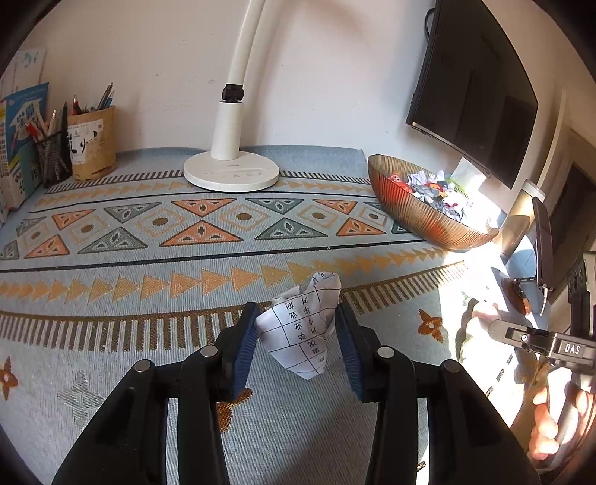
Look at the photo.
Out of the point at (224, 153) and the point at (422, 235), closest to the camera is the point at (422, 235).
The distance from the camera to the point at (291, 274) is 8.2 inches.
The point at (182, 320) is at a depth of 5.8 inches.
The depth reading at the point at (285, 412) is 4.5 inches.
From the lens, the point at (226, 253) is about 8.3 inches away.
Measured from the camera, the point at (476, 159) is 20.7 inches away.
